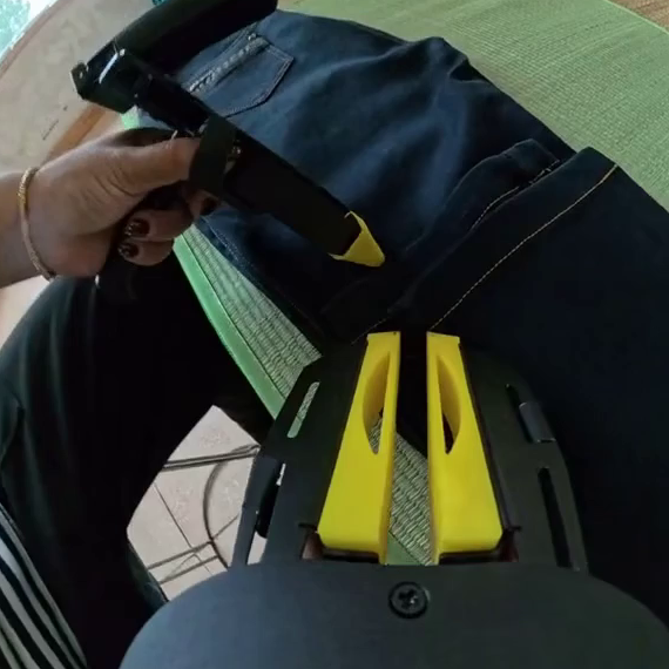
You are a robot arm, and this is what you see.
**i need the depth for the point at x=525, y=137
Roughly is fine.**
I'd estimate 201 mm.

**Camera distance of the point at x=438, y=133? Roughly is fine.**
The depth is 229 mm.

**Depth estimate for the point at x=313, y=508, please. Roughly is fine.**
It's about 65 mm away.

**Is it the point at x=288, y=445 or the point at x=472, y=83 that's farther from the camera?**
the point at x=472, y=83

